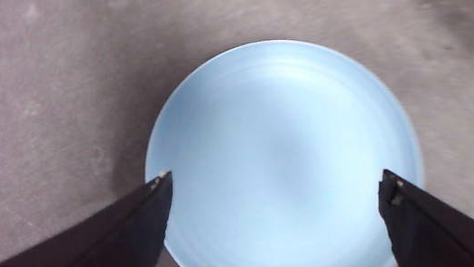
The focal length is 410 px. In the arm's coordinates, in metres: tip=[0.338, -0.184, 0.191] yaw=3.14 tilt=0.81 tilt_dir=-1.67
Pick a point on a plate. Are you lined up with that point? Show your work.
Plate: pixel (276, 138)
Spot straight below the gripper: (254, 249)
Offset right in the image: about 0.016 m
Offset up in the image: about 0.083 m
Image right, in the arm's axes = (cos(yaw), sin(yaw)) = (cos(3.14), sin(3.14)) = (-1.000, 0.002)
Image up, in the arm's axes = (-sin(yaw), cos(yaw)) = (-0.002, -1.000)
Move = offset right * image right + offset up * image up = 0.016 * (-1.000, 0.002) + 0.083 * (-0.002, -1.000) = (-0.016, -0.083) m
New position = tip + move = (0.338, -0.184) + (-0.016, -0.083) = (0.322, -0.267) m
Distance to move = sqrt((-0.016)^2 + (-0.083)^2) = 0.085 m
Lined up (within 0.02 m)? 0.085 >= 0.02, so no
